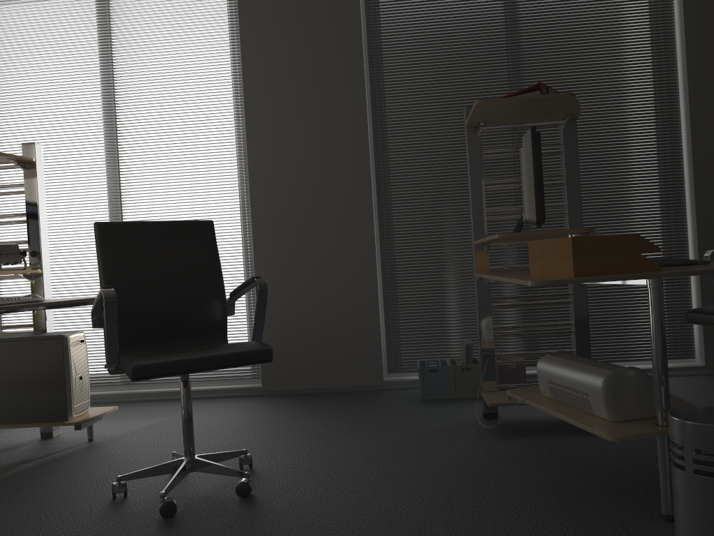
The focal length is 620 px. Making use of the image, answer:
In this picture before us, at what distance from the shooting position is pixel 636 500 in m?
1.97

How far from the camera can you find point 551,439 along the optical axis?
2687 mm

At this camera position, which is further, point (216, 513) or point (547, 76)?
point (547, 76)

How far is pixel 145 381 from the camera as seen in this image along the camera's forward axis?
4257 mm

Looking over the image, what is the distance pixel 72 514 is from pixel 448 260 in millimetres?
2612

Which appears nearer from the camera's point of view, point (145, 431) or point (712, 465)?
point (712, 465)

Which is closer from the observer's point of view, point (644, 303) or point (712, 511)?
point (712, 511)

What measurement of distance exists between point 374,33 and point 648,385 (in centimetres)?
298

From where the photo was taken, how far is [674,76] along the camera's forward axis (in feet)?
12.8

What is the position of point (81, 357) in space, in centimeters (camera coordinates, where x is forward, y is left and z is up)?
(313, 140, -45)

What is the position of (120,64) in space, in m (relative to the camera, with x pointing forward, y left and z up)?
(4.17, 1.59, 1.37)

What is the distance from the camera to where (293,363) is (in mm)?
4036

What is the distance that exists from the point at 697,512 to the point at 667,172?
2.91 metres

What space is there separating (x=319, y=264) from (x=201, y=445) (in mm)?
1471

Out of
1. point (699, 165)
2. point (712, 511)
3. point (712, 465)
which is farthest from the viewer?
point (699, 165)

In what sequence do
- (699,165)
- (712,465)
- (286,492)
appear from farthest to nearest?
(699,165) → (286,492) → (712,465)

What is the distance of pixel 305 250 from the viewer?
402cm

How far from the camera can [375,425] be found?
3109 millimetres

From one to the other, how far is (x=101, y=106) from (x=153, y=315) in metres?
2.47

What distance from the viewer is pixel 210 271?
2.62 metres

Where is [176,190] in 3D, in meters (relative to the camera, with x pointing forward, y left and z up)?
(4.15, 1.22, 0.52)

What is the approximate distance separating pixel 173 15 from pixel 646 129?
3.18 meters

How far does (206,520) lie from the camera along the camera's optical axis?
6.67 feet
